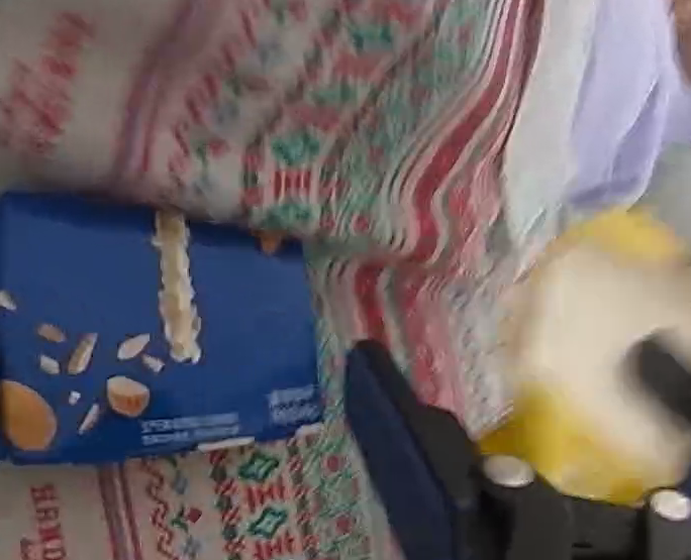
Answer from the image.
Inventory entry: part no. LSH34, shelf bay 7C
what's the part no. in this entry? LSH34
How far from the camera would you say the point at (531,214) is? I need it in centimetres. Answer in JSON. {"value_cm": 26.6}
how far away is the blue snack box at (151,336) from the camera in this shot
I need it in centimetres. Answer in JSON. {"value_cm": 13.2}
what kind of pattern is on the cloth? red and green woven-style motifs with stripes
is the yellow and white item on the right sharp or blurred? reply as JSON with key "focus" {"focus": "blurred"}
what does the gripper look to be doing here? It seems to be handling or reaching for a yellow and white item above a patterned cloth.
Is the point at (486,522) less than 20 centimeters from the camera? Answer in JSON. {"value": true}
